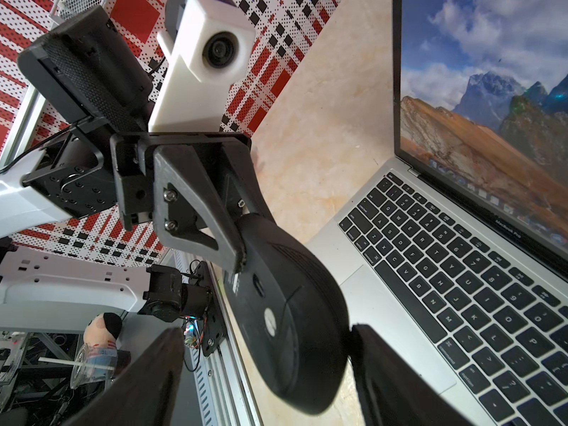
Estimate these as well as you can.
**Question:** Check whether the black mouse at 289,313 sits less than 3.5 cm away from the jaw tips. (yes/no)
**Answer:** Yes.

